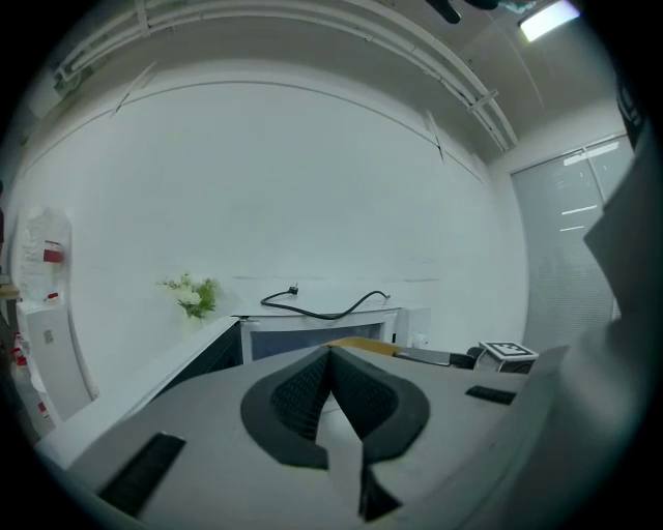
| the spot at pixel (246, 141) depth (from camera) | 21.8 in |
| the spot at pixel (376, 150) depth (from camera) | 30.8 in |
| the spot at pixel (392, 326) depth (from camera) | 13.5 in |
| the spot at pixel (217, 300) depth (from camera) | 19.0 in |
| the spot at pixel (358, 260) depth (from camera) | 26.4 in |
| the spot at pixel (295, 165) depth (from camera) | 24.5 in |
